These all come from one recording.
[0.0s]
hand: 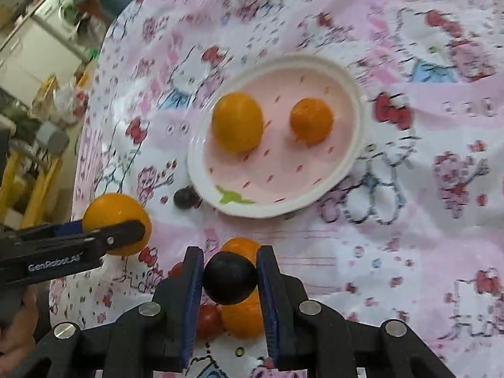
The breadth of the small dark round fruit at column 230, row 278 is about 2.3 cm.
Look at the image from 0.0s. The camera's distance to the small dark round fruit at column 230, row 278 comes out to 10.9 cm.
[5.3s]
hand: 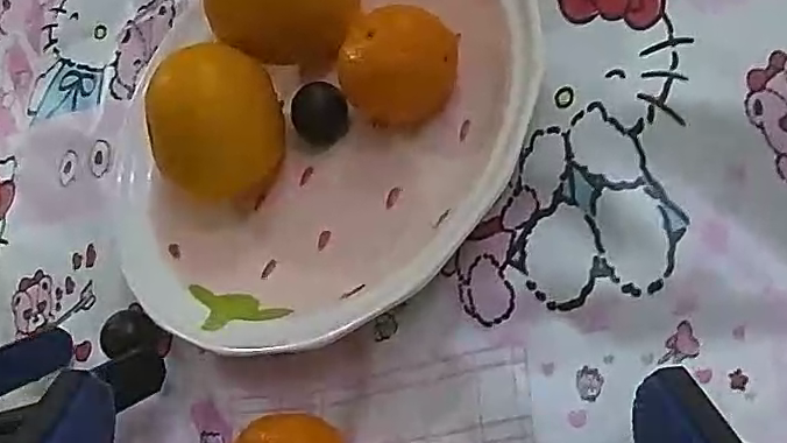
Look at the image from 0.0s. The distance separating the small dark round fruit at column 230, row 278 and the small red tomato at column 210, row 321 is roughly 14.3 cm.
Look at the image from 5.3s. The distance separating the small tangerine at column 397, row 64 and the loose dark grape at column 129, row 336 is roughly 15.7 cm.
